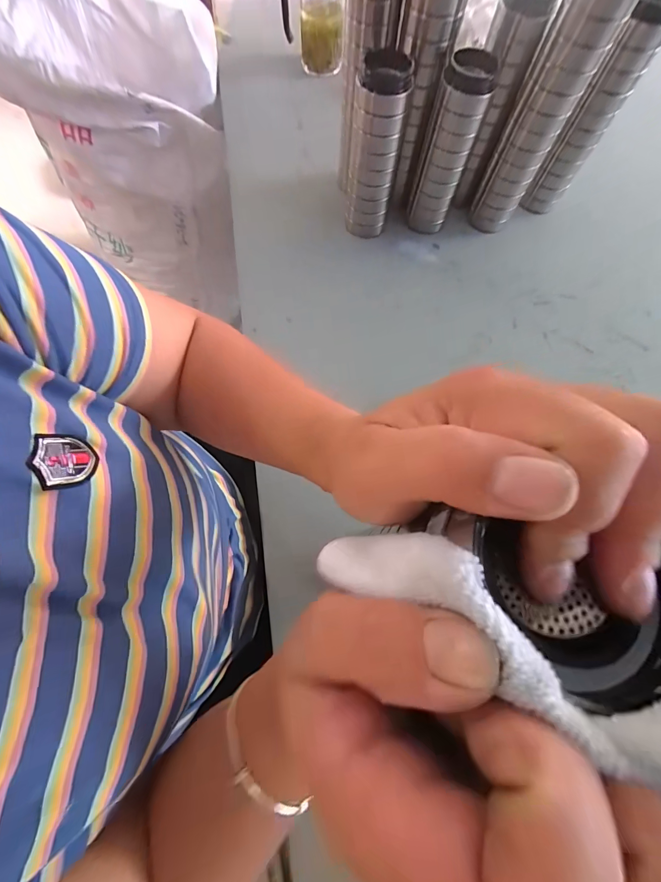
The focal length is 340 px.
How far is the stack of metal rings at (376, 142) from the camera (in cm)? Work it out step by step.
Edge pixels: (390, 47), (352, 234)
Physical size ≈ 25.8 cm
Size in the image = √((390 - 352)² + (234 - 47)²) = 191 px
Depth = focal length × physical size / size in the image = 340 × 25.8 / 191 = 45.9 cm
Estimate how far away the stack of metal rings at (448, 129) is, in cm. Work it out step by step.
Edge pixels: (477, 49), (430, 233)
Physical size ≈ 26.2 cm
Size in the image = √((477 - 430)² + (233 - 49)²) = 190 px
Depth = focal length × physical size / size in the image = 340 × 26.2 / 190 = 46.9 cm
